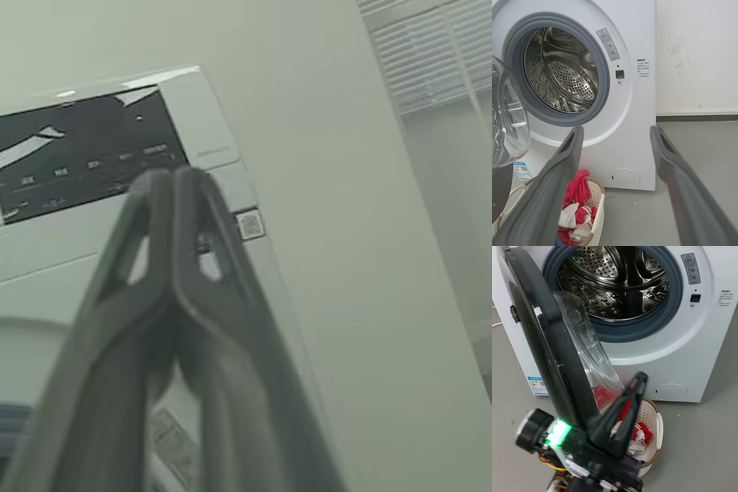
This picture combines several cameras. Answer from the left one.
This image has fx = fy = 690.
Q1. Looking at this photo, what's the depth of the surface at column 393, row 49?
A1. ~1880 millimetres

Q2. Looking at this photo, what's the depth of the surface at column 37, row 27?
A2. ~1041 millimetres

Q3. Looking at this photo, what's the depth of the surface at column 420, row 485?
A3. ~1322 millimetres

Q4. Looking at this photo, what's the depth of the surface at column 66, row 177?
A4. ~516 millimetres

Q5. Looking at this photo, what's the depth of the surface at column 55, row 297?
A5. ~496 millimetres

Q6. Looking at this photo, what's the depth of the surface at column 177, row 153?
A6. ~552 millimetres

